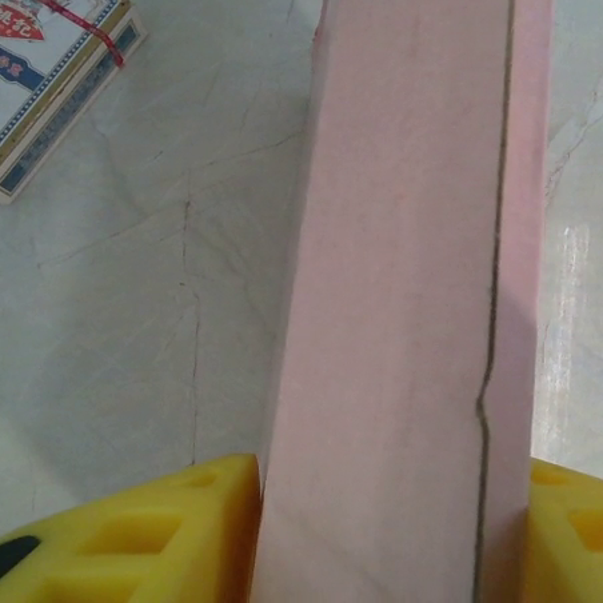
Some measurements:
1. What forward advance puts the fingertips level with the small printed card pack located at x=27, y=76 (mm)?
Approximately 130 mm
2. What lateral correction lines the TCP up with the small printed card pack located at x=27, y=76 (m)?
Left by 0.121 m
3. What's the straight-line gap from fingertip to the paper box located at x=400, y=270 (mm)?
Approximately 46 mm
